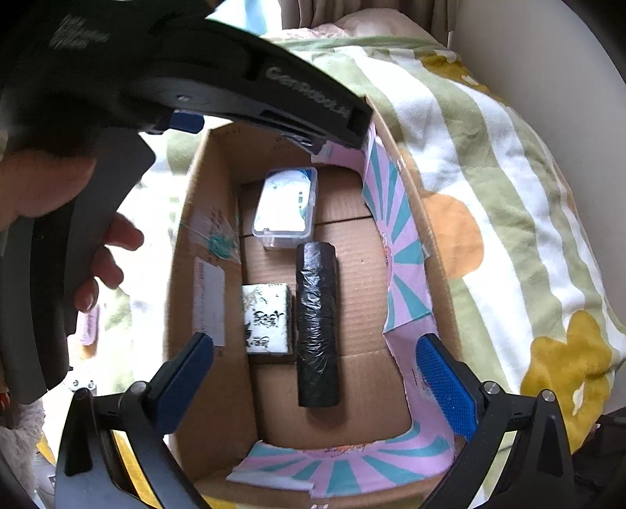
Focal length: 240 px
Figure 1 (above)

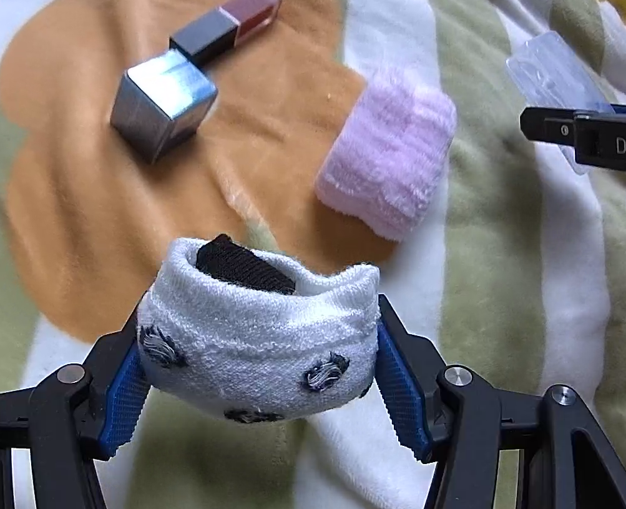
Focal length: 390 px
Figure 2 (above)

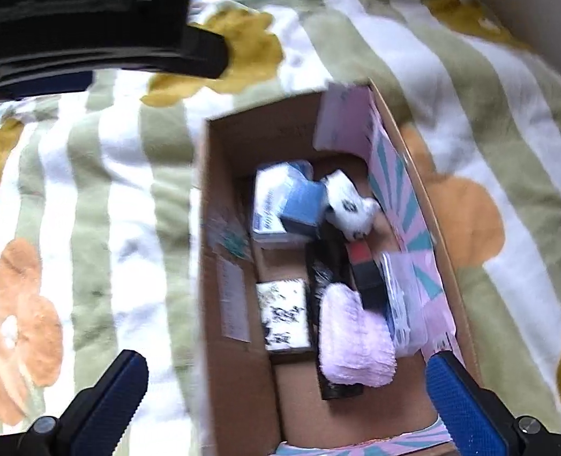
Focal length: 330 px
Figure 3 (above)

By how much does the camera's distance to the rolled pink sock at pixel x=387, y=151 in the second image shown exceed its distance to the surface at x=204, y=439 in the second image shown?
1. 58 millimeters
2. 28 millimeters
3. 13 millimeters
2
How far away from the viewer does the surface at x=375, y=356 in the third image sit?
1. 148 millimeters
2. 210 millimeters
2
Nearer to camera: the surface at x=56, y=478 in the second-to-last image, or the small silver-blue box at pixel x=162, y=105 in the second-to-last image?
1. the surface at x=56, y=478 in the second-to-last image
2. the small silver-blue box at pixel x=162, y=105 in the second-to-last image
1
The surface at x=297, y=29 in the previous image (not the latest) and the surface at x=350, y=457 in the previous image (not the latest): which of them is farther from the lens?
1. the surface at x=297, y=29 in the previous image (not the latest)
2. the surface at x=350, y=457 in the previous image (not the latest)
1
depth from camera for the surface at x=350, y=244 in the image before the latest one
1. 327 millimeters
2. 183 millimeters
2
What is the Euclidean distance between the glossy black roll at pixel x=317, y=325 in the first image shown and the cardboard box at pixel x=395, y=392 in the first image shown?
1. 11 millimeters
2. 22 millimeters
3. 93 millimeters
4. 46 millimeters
3
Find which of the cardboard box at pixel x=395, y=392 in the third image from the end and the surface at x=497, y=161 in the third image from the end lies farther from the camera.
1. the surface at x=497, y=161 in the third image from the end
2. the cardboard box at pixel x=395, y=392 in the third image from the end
1
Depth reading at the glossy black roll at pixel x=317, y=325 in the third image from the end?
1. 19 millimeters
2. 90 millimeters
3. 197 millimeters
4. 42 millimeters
3
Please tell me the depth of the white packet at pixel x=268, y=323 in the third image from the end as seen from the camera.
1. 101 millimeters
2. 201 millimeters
2
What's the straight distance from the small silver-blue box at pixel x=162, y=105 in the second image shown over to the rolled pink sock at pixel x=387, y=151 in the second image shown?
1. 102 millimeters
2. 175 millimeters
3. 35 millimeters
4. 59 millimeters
1
